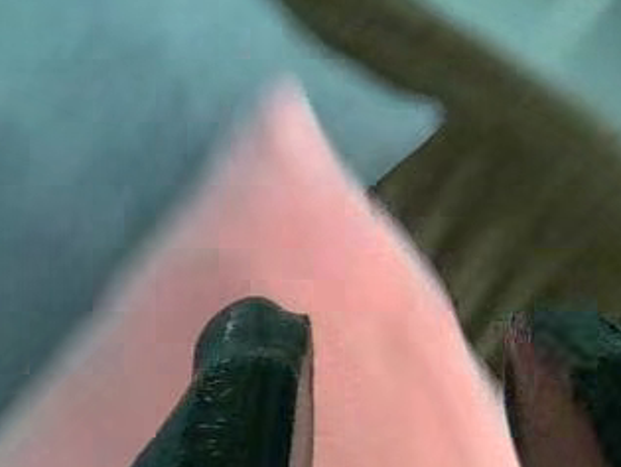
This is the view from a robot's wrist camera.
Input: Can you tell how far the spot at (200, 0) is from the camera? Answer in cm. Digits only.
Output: 28.7
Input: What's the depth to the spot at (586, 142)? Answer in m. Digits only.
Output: 0.493
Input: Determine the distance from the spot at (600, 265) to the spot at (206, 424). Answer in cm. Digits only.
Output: 42.9
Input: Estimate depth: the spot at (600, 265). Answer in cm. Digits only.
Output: 45.9
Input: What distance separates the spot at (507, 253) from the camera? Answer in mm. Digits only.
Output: 460
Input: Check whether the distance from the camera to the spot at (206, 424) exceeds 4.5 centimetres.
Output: Yes
